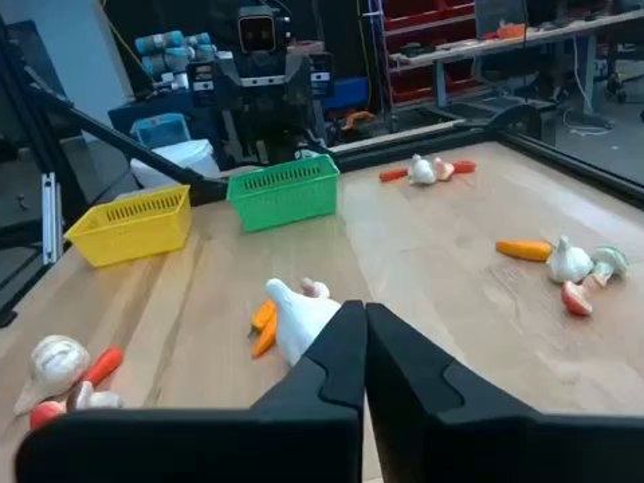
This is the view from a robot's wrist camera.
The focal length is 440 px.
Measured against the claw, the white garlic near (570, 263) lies right.
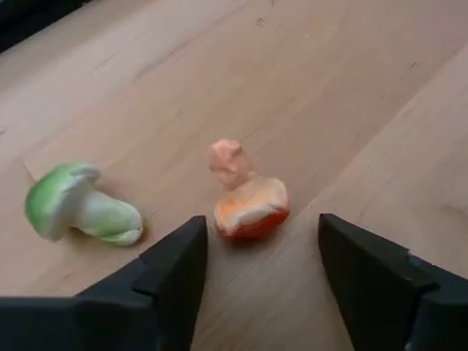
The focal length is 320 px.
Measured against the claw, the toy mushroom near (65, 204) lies left.
